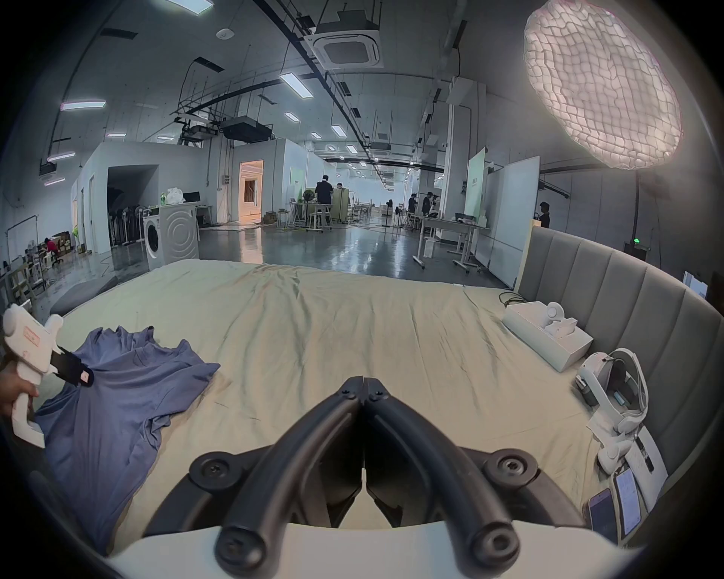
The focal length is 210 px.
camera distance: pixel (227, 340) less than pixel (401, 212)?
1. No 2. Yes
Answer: 2. Yes
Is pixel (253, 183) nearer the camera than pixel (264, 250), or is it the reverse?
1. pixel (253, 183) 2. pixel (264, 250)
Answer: 2. pixel (264, 250)
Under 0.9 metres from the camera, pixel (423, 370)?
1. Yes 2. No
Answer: 1. Yes
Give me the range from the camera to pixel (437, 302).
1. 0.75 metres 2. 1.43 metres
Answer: 1. 0.75 metres
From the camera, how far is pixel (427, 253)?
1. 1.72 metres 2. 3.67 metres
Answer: 2. 3.67 metres
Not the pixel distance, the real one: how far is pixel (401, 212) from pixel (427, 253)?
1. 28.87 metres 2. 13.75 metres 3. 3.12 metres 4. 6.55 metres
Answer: 3. 3.12 metres
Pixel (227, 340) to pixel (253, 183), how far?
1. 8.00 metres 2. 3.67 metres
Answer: 1. 8.00 metres
